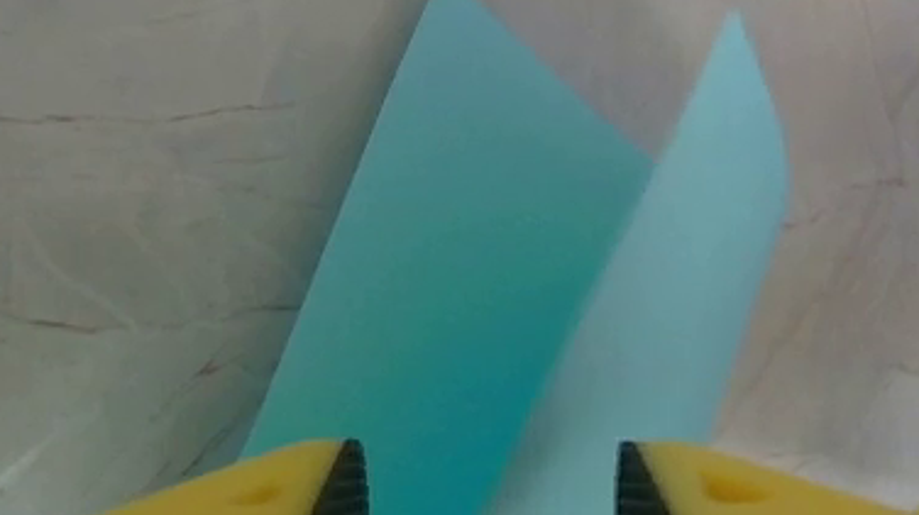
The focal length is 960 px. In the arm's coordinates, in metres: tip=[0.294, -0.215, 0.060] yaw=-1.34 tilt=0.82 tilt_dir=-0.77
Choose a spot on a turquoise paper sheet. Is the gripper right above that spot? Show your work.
Turquoise paper sheet: at (526, 301)
Where the gripper would land: (271, 390)
Error right in the image ≈ 0.043 m
Error up in the image ≈ 0.005 m
Image right, in the arm's axes = (cos(yaw), sin(yaw)) = (cos(-1.34), sin(-1.34)) = (0.229, -0.973)
Image up, in the arm's axes = (-sin(yaw), cos(yaw)) = (0.973, 0.229)
Move = error right × image right + error up × image up = 0.043 × (0.229, -0.973) + 0.005 × (0.973, 0.229) = (0.015, -0.041) m
Goal = tip + move = (0.294, -0.215) + (0.015, -0.041) = (0.309, -0.256) m
Length of the move = √(0.015² + (-0.041)²) = 0.044 m
Lined up (within 0.02 m)? 0.044 ≥ 0.02, so no
